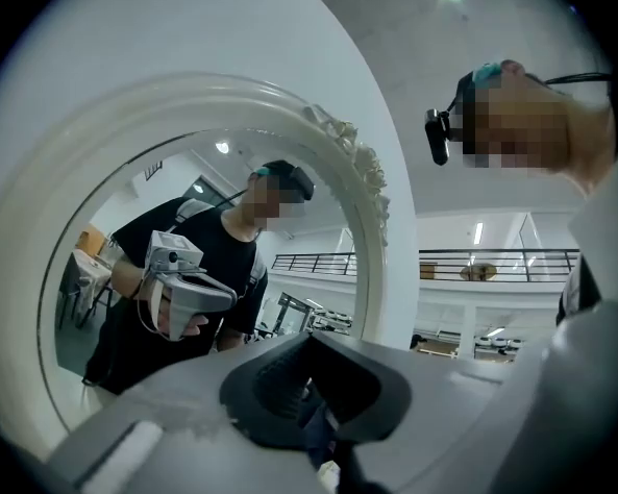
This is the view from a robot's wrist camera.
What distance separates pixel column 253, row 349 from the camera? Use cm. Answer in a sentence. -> The camera's distance to pixel column 253, row 349 comes out to 8 cm.
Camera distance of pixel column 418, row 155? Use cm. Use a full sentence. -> The distance between the lens and pixel column 418, row 155 is 279 cm.
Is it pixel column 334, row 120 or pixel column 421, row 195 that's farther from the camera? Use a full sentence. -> Between pixel column 334, row 120 and pixel column 421, row 195, the more distant from the lens is pixel column 421, row 195.
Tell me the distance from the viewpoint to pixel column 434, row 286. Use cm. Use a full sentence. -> The z-distance from the camera to pixel column 434, row 286 is 301 cm.
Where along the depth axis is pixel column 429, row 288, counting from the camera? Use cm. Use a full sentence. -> The distance from the camera to pixel column 429, row 288 is 304 cm.
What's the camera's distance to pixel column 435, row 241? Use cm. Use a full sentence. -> In camera coordinates, pixel column 435, row 241 has a depth of 350 cm.
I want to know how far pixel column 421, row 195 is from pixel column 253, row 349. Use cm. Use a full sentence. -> Measured point to point, pixel column 421, row 195 and pixel column 253, row 349 are 467 cm apart.
